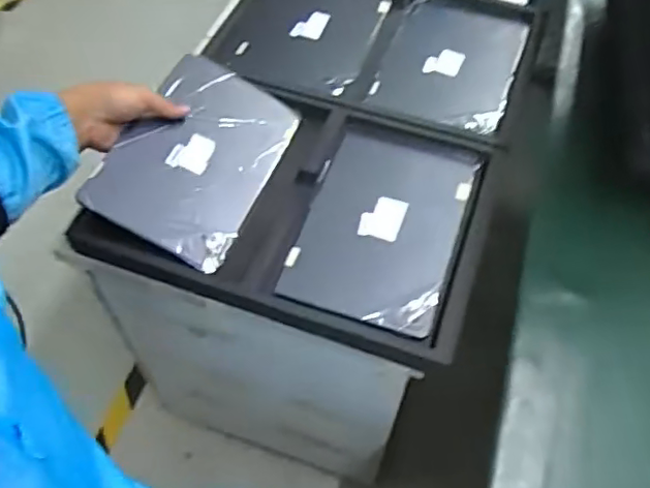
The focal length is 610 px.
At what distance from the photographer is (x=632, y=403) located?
466mm

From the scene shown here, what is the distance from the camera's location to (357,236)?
0.670 metres

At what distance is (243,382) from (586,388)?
1.614 feet

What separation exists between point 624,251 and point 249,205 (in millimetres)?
383

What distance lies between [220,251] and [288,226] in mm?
80

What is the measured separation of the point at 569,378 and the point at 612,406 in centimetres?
3.5

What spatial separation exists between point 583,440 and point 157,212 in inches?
17.82

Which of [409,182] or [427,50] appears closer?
[409,182]

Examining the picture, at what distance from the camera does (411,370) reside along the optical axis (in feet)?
2.025

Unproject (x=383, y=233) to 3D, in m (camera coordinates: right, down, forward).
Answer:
(0.065, -0.012, 0.670)

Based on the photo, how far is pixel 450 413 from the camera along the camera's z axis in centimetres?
105.6

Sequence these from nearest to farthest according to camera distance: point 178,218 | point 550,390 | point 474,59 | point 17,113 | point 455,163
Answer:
point 550,390 → point 17,113 → point 178,218 → point 455,163 → point 474,59

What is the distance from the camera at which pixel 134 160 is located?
25.80 inches

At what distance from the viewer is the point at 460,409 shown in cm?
104.4

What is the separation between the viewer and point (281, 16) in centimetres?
84.9

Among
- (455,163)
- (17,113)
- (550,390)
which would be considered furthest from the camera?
(455,163)

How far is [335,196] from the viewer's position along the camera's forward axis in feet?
2.278

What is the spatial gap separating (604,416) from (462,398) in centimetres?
59.5

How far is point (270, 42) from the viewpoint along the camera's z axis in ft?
2.692

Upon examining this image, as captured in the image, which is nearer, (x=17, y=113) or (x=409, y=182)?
(x=17, y=113)

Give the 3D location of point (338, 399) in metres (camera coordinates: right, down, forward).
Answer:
(0.017, 0.195, 0.764)

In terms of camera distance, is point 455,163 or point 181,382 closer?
point 455,163

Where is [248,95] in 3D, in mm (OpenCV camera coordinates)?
(-94, -183, 749)
